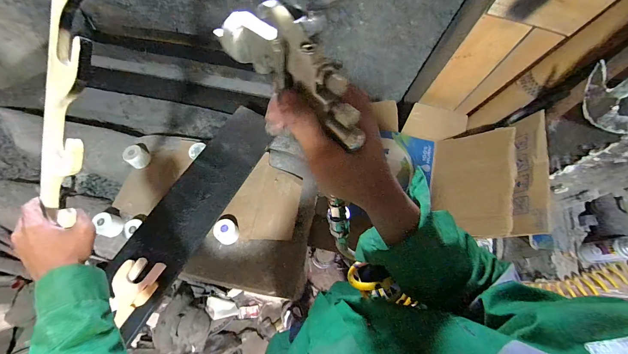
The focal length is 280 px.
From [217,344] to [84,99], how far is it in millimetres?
1125

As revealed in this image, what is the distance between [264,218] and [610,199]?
1053 mm

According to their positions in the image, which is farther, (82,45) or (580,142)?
(580,142)

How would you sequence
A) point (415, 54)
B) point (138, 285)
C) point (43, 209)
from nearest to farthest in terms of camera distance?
point (43, 209), point (138, 285), point (415, 54)

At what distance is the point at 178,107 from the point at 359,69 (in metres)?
0.797

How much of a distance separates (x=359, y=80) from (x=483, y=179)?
688mm

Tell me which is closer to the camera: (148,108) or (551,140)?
(551,140)

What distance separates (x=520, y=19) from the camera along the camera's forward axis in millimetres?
816

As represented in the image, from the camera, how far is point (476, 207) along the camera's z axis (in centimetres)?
89.5

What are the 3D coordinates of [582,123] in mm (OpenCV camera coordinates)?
(637, -128, 670)

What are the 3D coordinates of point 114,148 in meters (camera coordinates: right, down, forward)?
(-0.677, -0.098, 0.960)

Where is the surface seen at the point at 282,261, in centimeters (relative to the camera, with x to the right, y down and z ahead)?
(-9.7, 26.5, 88.5)

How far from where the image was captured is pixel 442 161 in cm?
103.5

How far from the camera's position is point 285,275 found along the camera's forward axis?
2.897 feet

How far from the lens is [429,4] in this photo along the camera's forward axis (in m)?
0.992

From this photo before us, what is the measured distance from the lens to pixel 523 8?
787 mm

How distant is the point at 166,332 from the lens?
0.836m

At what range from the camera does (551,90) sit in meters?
0.874

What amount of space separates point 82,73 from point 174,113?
891mm

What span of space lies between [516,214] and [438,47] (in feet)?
2.257

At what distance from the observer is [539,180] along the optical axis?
0.740 m

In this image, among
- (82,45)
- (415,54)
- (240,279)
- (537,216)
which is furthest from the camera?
(415,54)
